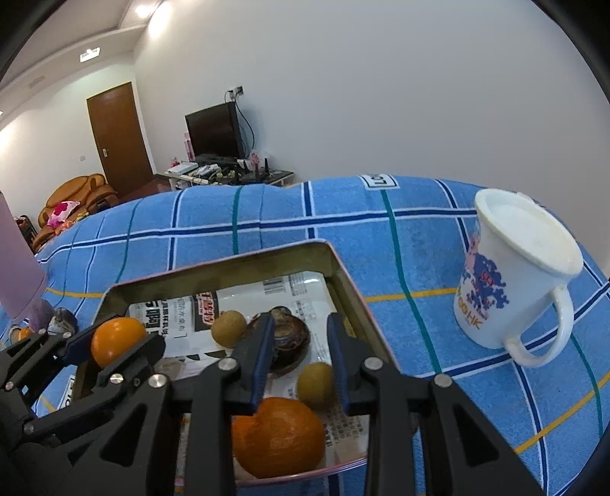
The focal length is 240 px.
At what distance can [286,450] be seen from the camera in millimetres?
78

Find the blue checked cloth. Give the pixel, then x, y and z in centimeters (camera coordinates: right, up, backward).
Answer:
[400,237], at (9.6, 2.3, -20.3)

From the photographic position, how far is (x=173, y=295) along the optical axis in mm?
186

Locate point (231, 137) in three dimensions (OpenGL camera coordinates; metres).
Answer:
(-0.481, 0.900, -1.490)

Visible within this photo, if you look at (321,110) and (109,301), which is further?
(321,110)

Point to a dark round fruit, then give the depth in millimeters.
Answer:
(292, 338), 139 millimeters

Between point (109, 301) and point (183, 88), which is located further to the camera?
point (183, 88)

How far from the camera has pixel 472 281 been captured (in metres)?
0.131

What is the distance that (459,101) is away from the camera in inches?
23.47

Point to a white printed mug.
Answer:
(515, 275)

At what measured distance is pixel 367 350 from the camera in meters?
0.088

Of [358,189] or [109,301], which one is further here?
[358,189]

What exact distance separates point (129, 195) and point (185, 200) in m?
4.357

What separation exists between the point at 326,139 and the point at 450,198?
1.137 meters

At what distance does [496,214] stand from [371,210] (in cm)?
12.0

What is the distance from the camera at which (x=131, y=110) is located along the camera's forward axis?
272.2cm

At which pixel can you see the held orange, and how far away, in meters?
(116, 342), 0.101 meters

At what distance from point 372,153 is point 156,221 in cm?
107.9

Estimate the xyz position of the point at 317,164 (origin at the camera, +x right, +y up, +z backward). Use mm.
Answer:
(118, 576, -1309)

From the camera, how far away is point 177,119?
7.054 ft

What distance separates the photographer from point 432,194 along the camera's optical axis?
210 mm
